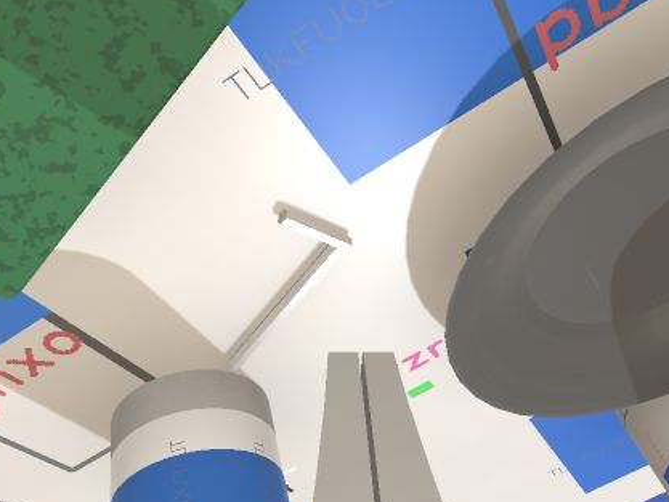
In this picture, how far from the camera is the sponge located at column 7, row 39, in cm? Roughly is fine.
11 cm
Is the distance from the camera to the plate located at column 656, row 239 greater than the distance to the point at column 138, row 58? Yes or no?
yes
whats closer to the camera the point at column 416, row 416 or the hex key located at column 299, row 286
the hex key located at column 299, row 286
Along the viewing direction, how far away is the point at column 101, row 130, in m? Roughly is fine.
0.12 m
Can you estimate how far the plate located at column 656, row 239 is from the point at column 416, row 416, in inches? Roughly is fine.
4 in
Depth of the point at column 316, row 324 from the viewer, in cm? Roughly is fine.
21 cm
